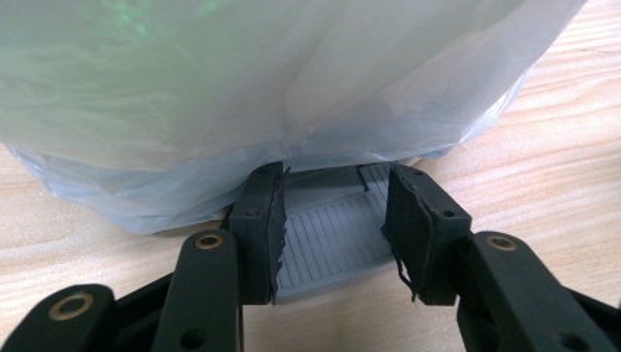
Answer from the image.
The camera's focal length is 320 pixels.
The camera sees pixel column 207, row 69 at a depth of 7 centimeters.
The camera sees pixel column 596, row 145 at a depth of 16 centimeters.
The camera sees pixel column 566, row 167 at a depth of 15 centimeters.
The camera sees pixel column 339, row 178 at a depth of 12 centimeters.
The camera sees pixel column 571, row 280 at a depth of 11 centimeters.
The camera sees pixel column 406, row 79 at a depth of 8 centimeters.
